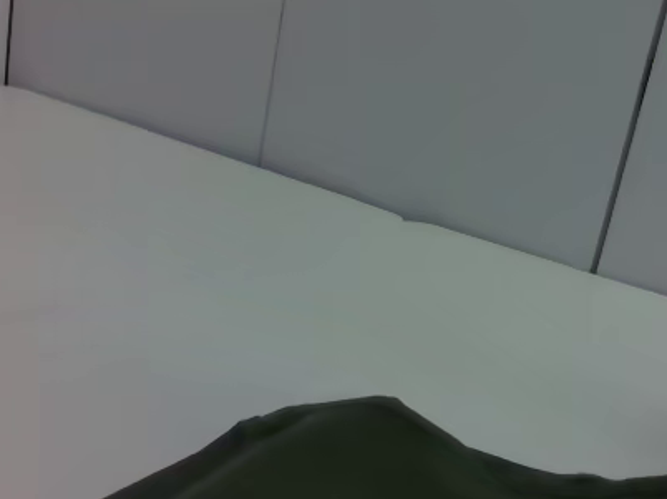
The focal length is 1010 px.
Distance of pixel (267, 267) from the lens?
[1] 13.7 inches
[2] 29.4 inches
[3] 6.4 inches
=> 2
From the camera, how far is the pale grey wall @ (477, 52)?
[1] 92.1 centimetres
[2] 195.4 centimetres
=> 1
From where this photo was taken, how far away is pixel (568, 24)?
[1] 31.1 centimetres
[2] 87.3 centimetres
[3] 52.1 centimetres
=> 2
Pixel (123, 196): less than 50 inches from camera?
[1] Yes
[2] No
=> 1
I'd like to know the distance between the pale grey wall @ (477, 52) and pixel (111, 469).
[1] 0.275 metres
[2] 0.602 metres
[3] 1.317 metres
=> 2
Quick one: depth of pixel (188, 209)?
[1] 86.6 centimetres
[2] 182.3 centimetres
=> 1
